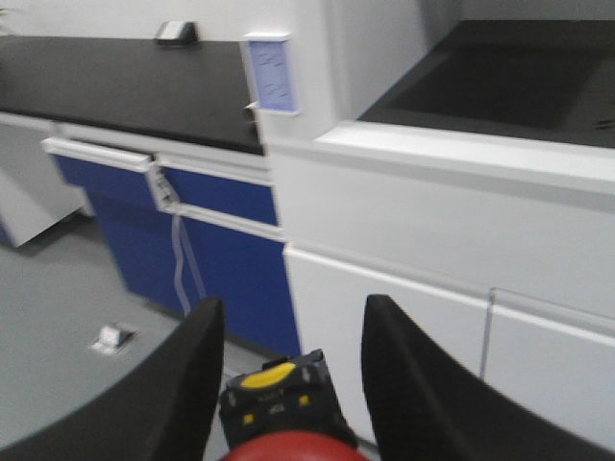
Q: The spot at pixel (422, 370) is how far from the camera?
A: about 83 millimetres
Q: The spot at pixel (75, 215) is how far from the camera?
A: about 2330 millimetres
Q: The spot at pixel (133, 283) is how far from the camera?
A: about 1625 millimetres
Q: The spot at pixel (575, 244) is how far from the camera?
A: about 593 millimetres
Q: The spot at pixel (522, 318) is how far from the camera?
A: about 703 millimetres
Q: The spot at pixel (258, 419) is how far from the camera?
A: about 104 millimetres
